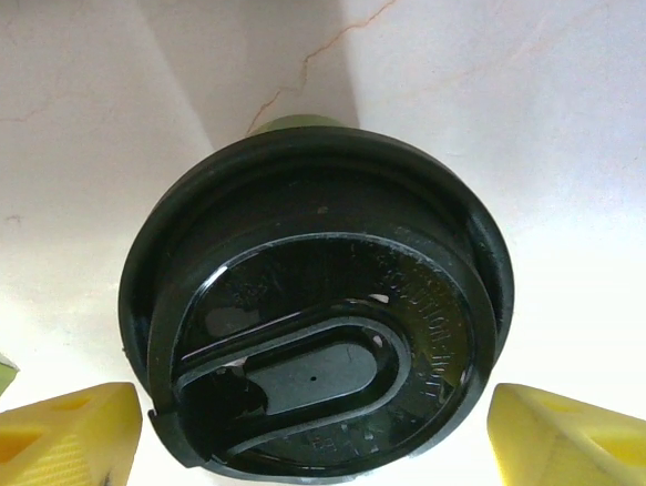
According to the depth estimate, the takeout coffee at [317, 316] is 8.1 cm from the camera.
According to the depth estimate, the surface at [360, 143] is 8.5 cm from the camera.
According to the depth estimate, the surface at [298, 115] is 18.5 cm from the camera.
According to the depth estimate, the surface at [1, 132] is 17.7 cm from the camera.
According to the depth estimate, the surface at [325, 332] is 8.6 cm from the camera.
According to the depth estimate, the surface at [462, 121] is 19.1 cm from the camera.
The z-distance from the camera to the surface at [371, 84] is 18.1 cm.
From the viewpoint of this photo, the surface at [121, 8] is 16.2 cm away.
